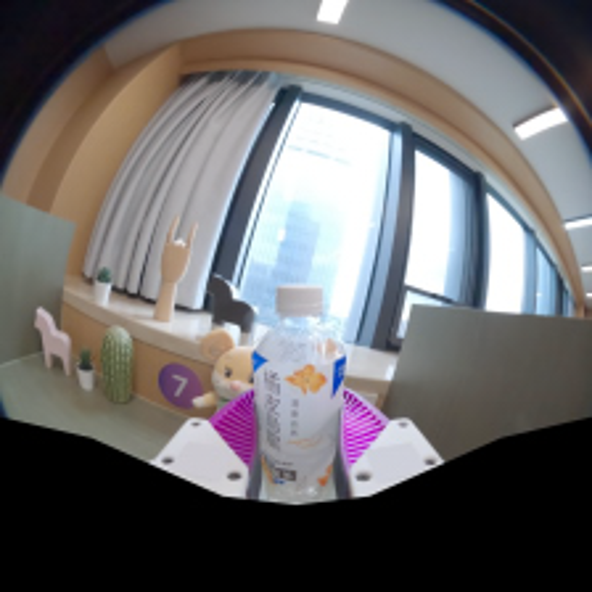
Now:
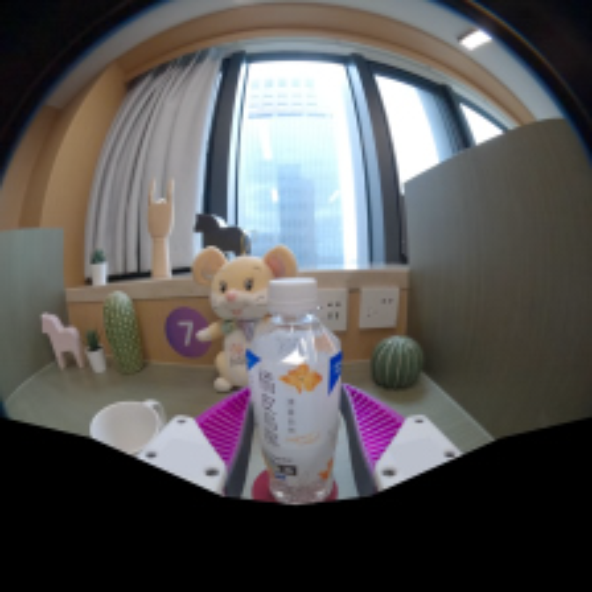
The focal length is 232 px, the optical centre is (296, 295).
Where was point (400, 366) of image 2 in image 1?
hidden
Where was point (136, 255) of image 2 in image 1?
[140, 274]
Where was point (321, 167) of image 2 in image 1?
[337, 237]
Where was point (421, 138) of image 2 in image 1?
[440, 226]
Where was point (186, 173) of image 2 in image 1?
[209, 209]
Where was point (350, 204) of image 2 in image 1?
[353, 280]
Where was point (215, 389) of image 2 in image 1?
hidden
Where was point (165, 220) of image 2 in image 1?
[179, 266]
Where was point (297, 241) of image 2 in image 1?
hidden
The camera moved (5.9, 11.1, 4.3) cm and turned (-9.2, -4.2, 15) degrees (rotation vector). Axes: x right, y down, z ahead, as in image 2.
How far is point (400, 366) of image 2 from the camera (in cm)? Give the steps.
In image 1: hidden, so can't triangulate
Depth ≈ 35.6 cm
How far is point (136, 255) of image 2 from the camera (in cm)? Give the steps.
In image 1: (140, 274)
Lens distortion: too large to triangulate
Depth ≈ 69.7 cm
